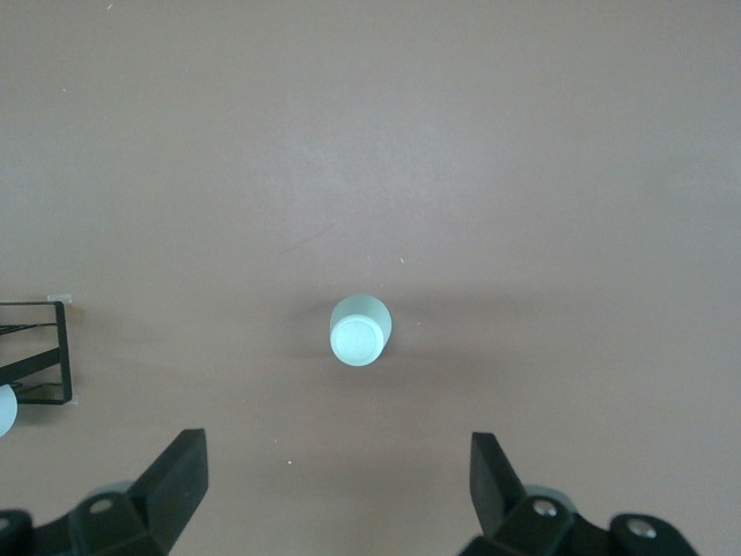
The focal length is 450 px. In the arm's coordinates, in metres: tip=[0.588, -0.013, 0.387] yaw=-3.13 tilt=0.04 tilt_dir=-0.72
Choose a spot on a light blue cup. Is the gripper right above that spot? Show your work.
Light blue cup: at (361, 317)
Where the gripper would land: (371, 304)
Error right in the picture ≈ -0.008 m
Error up in the picture ≈ -0.007 m
Picture right, in the arm's axes = (cos(yaw), sin(yaw)) = (cos(-3.13), sin(-3.13)) = (-1.000, -0.012)
Picture up, in the arm's axes = (-sin(yaw), cos(yaw)) = (0.012, -1.000)
Move = error right · picture right + error up · picture up = -0.008 · (-1.000, -0.012) + (-0.007) · (0.012, -1.000) = (0.008, 0.007) m
Target = tip + move = (0.588, -0.013) + (0.008, 0.007) = (0.596, -0.006) m
Length of the move = √(0.008² + 0.007²) = 0.011 m
Lined up (within 0.02 m)? 0.011 < 0.02, so yes
